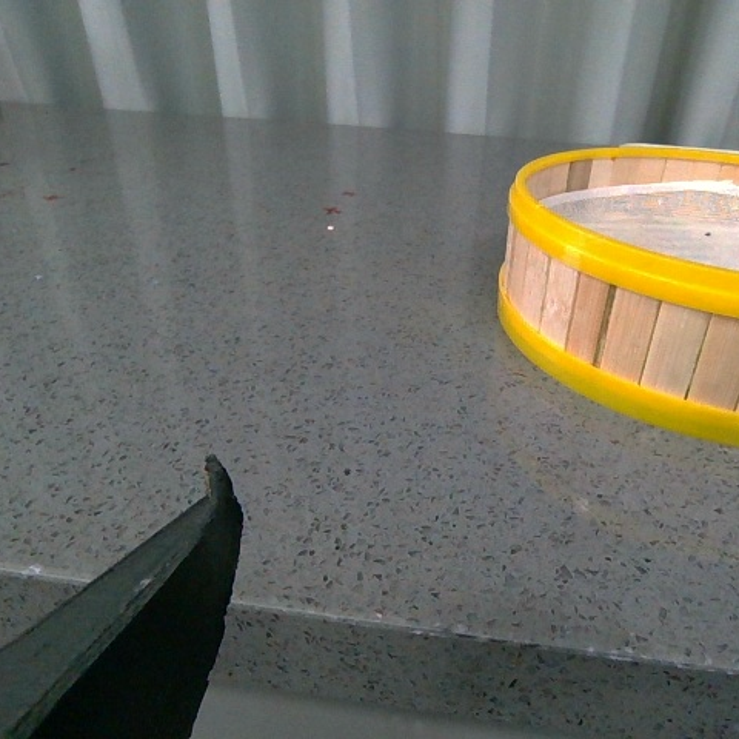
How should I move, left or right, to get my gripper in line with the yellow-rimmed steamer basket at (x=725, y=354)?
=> right
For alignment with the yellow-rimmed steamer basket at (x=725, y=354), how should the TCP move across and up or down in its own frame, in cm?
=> right by 9.5 centimetres / down by 3.3 centimetres
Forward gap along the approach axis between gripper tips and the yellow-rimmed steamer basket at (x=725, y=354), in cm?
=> 11.6 centimetres
